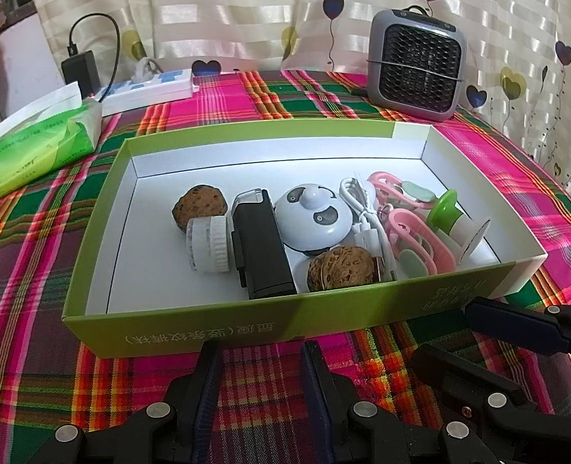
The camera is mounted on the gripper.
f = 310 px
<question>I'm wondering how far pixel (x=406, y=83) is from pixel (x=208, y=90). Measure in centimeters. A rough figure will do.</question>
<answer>around 26 centimetres</answer>
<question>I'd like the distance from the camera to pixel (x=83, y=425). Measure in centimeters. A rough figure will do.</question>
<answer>around 9 centimetres</answer>
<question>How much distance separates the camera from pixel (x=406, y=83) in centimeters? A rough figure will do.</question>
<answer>around 32 centimetres</answer>
